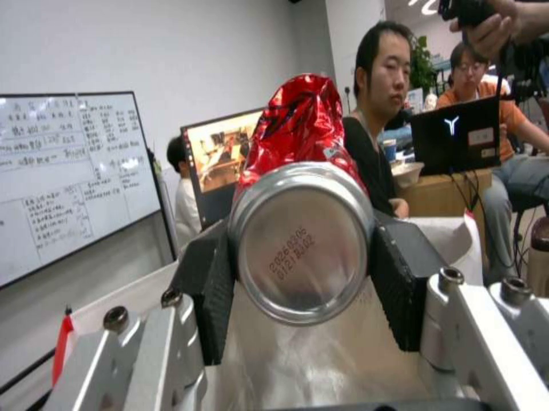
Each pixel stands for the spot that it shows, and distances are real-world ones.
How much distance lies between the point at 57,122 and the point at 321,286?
2.519 metres

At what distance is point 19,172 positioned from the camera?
5.876 ft

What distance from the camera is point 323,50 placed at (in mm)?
5504

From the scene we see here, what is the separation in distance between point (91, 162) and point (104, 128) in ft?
0.846

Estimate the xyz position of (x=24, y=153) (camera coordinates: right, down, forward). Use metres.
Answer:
(-1.637, -0.270, 1.822)

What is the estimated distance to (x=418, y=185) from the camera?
139.5cm

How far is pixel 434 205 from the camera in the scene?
1375 mm

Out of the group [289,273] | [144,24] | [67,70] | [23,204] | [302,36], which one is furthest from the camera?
[302,36]

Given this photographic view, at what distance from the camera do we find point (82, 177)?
6.979 ft

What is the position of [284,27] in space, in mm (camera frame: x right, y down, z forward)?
(242, -2815, 5751)

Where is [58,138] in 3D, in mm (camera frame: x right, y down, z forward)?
(-1557, -375, 2005)

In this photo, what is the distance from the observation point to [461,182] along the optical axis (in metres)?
1.328

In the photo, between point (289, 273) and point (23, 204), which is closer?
point (289, 273)

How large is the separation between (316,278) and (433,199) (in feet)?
4.881

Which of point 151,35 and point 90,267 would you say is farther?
point 151,35

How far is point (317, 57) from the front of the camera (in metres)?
5.584

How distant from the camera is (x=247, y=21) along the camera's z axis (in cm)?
456.8

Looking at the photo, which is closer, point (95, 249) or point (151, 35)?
point (95, 249)

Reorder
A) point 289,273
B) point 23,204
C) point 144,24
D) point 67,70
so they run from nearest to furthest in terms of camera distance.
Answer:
point 289,273 → point 23,204 → point 67,70 → point 144,24

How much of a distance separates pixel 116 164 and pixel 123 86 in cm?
61.1

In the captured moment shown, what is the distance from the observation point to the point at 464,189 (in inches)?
52.33

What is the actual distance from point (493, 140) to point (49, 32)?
9.719 feet

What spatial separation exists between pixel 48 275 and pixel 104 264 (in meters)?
0.428
